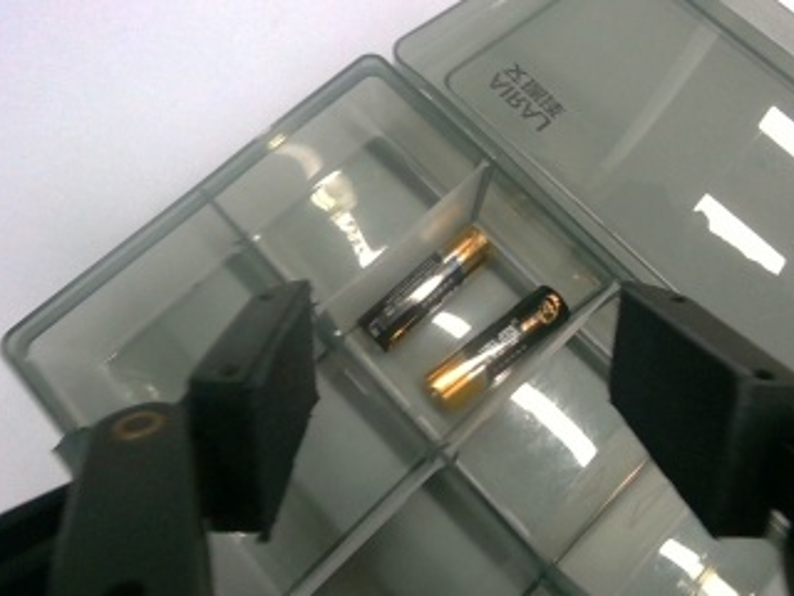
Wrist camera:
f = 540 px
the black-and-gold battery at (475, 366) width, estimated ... 1.2 cm
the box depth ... 19.3 cm
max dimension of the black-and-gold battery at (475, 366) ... 4.9 cm
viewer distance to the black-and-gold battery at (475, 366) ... 16.2 cm
